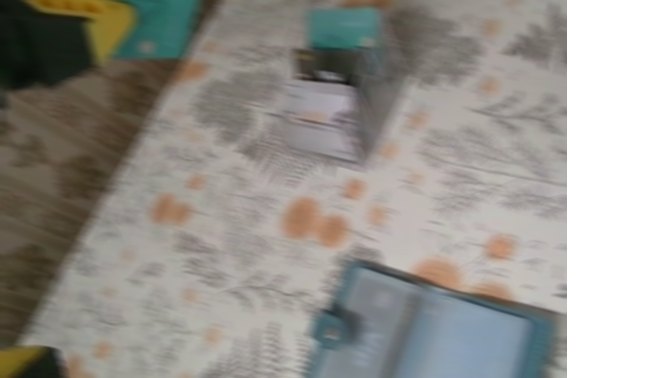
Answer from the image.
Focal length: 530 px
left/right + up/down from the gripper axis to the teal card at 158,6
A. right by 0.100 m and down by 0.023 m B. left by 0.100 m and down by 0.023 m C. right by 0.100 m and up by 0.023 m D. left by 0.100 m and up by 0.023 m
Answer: D. left by 0.100 m and up by 0.023 m
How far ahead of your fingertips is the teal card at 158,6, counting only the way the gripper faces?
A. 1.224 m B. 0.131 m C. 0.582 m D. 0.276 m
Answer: D. 0.276 m
